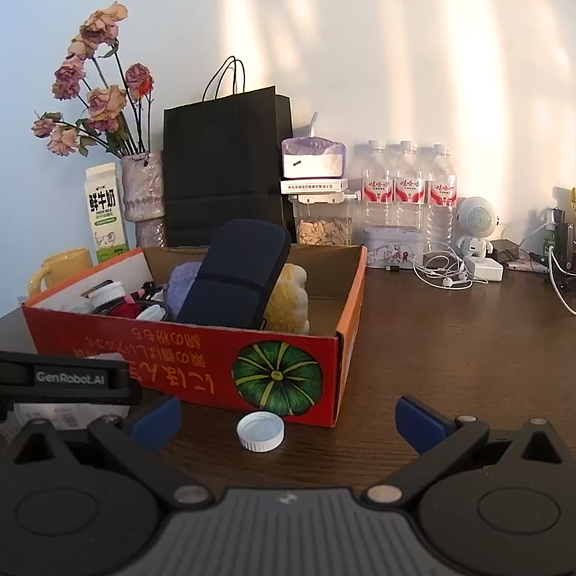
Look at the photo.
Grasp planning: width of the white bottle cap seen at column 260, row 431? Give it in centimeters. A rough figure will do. 3
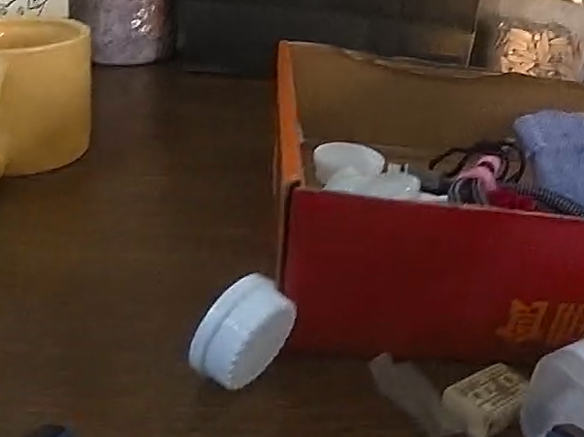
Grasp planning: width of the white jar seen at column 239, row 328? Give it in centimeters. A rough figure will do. 4
